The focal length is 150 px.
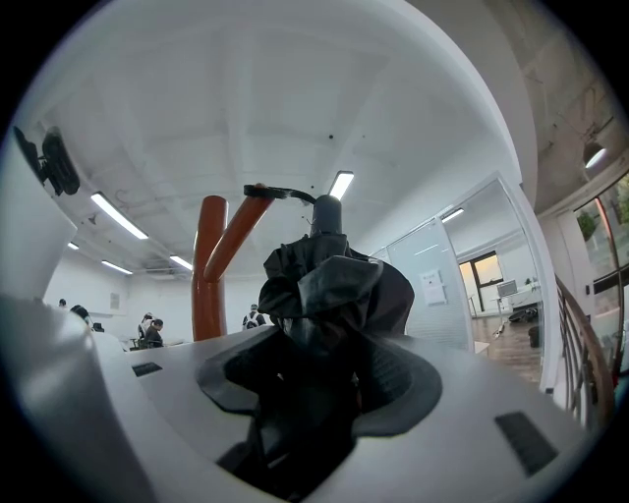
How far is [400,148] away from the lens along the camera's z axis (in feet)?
6.38

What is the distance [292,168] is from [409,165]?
203.9 centimetres

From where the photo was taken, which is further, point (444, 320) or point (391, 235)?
point (391, 235)

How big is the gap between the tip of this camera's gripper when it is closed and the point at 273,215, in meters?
3.55

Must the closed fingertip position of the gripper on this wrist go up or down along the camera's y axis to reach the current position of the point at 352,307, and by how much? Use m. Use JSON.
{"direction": "up", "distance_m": 0.023}

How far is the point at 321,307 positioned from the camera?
7.4cm

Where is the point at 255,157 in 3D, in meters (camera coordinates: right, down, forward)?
(-0.921, -1.434, 1.892)

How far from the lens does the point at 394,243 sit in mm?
2610

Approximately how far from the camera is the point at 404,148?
1.94 meters

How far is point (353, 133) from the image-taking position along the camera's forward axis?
5.765ft

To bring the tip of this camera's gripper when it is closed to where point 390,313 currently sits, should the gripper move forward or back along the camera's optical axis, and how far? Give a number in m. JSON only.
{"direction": "back", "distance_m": 0.023}

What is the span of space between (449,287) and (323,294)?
2.36 metres

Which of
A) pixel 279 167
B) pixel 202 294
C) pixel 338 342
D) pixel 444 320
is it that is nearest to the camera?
pixel 338 342

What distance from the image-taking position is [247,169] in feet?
6.67

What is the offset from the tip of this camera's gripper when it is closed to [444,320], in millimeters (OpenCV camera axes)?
(1806, 893, 1491)

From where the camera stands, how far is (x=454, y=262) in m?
1.51

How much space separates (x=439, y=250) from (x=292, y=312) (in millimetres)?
2397

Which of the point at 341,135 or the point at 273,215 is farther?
the point at 273,215

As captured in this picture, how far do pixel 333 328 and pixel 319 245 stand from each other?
0.168ft

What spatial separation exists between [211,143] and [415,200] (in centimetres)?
323.1

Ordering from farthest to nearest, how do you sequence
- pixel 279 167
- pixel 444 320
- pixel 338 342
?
pixel 279 167 → pixel 444 320 → pixel 338 342

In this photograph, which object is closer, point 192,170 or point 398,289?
point 398,289

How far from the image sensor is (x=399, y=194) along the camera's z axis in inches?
99.01

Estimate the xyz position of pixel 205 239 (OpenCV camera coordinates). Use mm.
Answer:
(-104, -14, 120)

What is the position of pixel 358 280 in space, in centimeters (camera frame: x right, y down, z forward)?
(2.2, 1.5, 7.8)

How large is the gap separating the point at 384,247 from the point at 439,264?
123.5cm

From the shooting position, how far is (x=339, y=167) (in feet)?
7.58
